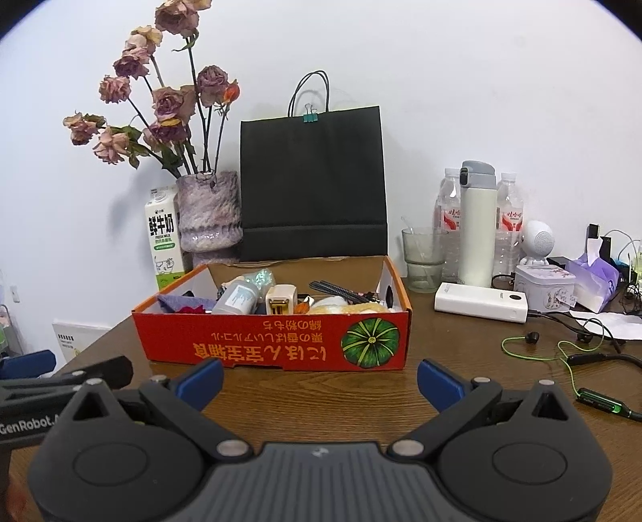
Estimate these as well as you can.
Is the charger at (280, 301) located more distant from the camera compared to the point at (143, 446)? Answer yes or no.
Yes.
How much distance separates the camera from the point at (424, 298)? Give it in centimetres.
49
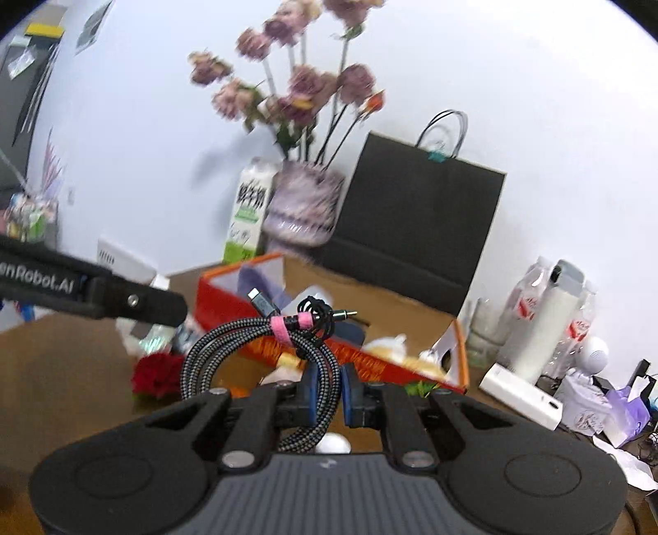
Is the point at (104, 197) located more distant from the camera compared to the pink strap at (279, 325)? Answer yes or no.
Yes.
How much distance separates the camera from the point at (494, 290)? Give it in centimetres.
56
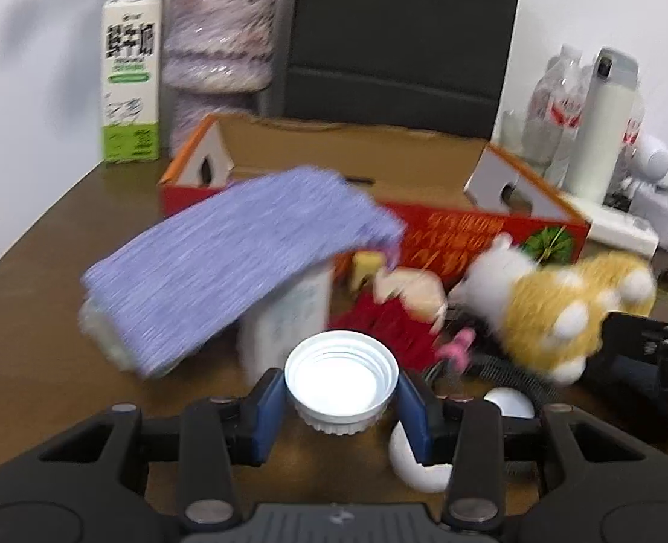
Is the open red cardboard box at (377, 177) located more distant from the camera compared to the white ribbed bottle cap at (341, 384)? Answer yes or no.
Yes.
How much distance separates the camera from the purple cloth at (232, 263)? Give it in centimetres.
19
